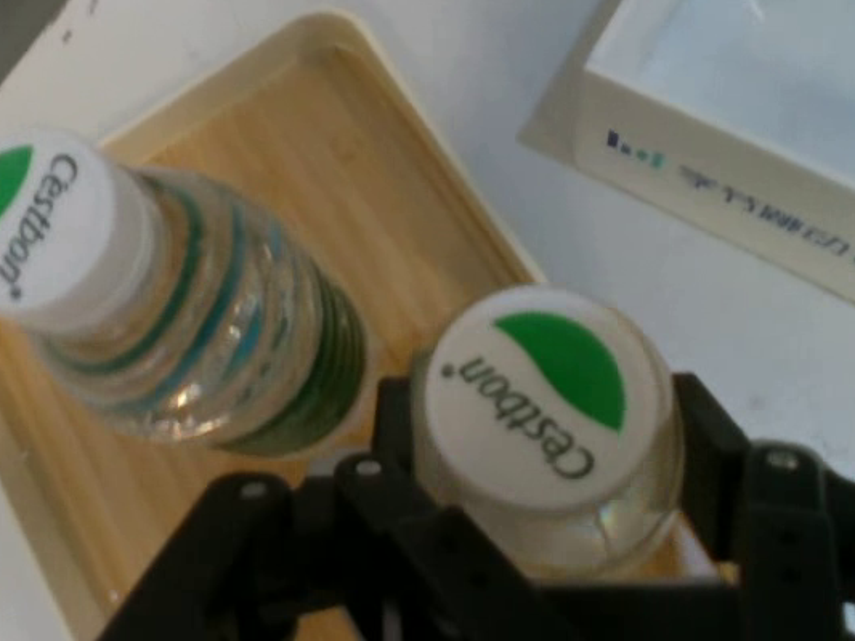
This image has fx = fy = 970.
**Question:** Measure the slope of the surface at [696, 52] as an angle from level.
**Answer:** Roughly 1°.

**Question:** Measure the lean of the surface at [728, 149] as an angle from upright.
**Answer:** Roughly 3°.

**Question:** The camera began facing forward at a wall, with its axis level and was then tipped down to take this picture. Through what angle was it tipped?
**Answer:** Roughly 77°.

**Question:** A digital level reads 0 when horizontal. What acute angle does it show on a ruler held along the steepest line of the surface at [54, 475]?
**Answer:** Roughly 7°.

